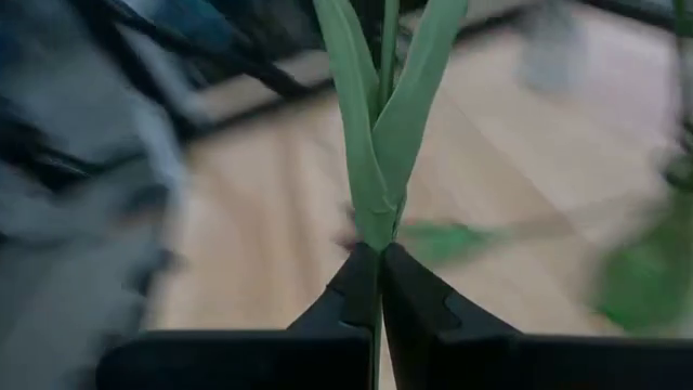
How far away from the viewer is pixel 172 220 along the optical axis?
0.448 metres

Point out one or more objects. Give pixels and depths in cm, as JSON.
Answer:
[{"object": "leaves", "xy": [386, 98], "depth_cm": 10.6}]

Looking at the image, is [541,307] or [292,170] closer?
[541,307]

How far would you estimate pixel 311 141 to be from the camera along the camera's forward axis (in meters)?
0.495

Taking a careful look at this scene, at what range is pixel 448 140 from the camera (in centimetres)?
42.5

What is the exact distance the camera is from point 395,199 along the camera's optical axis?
0.346 feet

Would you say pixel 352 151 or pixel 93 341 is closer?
pixel 352 151

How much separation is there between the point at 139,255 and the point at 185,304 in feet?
0.363

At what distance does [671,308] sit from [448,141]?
25.7cm

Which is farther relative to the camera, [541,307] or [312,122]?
[312,122]

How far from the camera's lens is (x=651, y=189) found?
0.312 meters

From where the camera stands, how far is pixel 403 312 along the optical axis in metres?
0.076

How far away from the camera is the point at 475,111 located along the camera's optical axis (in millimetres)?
451

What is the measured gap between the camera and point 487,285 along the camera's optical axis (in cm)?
28.9

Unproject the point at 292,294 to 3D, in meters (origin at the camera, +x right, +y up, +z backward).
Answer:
(-0.052, -0.091, -0.328)

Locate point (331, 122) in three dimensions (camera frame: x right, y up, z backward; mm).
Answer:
(-24, 110, -515)

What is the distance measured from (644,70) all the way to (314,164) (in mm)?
425

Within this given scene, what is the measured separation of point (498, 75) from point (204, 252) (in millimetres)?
457
